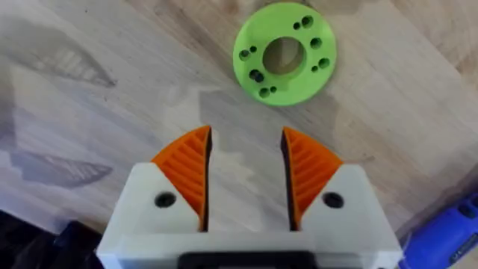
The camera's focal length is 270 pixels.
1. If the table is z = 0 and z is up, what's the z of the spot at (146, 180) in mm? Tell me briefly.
It's 162 millimetres up.
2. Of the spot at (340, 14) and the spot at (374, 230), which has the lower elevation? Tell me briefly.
It's the spot at (340, 14).
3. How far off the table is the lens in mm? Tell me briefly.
The camera is at 259 millimetres.
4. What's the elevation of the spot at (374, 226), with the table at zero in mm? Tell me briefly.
Its height is 188 millimetres.
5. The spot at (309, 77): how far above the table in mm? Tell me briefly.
Its height is 20 millimetres.
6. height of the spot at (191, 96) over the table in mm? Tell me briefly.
It's 0 millimetres up.
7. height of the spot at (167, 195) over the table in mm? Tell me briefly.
It's 169 millimetres up.
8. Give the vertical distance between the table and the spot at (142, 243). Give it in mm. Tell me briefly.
It's 198 millimetres up.
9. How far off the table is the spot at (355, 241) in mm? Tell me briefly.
It's 194 millimetres up.
